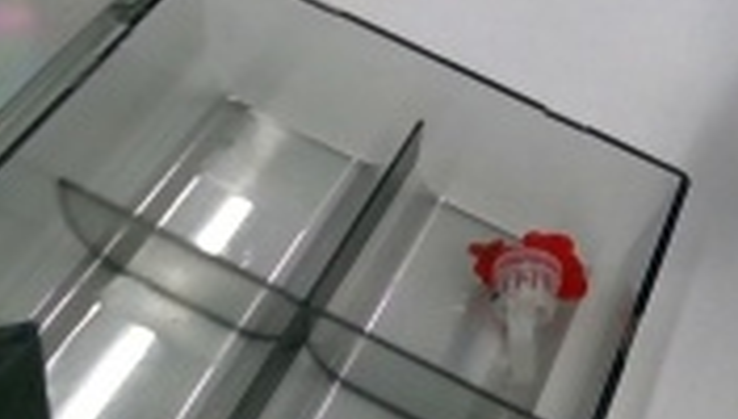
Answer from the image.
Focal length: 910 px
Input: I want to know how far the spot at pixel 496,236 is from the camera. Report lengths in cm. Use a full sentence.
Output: The z-distance from the camera to the spot at pixel 496,236 is 23.7 cm.
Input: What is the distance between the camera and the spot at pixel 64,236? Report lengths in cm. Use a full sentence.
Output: Relative to the camera, the spot at pixel 64,236 sits at a depth of 21.1 cm.
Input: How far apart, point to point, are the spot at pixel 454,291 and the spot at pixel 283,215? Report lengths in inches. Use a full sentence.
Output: The segment joining the spot at pixel 454,291 and the spot at pixel 283,215 has a length of 1.9 in.
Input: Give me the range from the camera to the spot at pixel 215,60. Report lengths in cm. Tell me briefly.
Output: The spot at pixel 215,60 sits 24.3 cm from the camera.
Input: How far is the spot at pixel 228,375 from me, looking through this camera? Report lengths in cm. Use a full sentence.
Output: The distance between the lens and the spot at pixel 228,375 is 20.2 cm.
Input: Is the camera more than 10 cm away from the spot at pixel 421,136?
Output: yes
